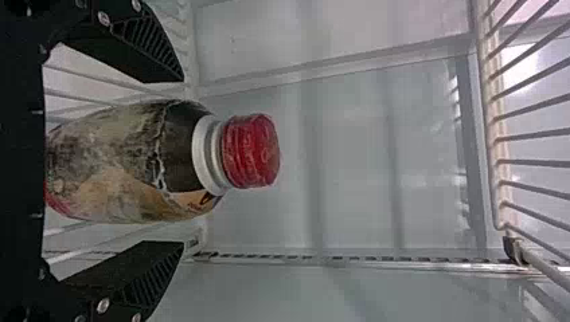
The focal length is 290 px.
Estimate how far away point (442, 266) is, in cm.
22.6
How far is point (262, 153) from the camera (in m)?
0.14
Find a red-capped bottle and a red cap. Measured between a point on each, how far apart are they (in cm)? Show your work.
Red-capped bottle: pixel (127, 161), depth ≈ 14.0 cm
Red cap: pixel (249, 152), depth ≈ 13.4 cm
Offset across the image ≈ 6.0 cm
Depth offset = 14.0 − 13.4 = 0.6 cm
Total distance = √(offset across the image² + depth offset²) = √(6.0² + 0.6²) = 6.0 cm
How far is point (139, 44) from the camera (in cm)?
13.3
